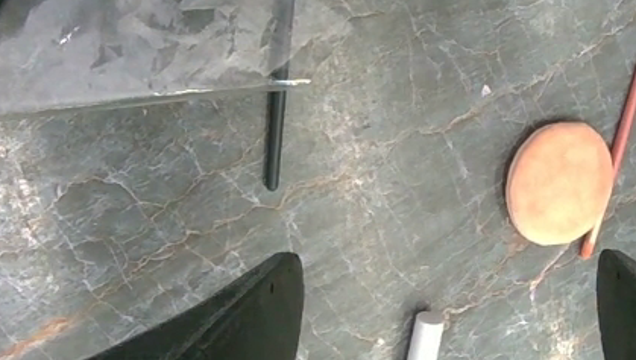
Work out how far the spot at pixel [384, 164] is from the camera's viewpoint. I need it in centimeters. 27
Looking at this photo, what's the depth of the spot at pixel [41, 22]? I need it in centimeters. 22
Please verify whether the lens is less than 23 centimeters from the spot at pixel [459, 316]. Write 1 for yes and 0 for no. 0
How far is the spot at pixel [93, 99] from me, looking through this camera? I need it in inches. 9
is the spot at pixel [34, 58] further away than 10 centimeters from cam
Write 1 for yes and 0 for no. 1
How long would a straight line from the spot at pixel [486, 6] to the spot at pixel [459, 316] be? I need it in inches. 6
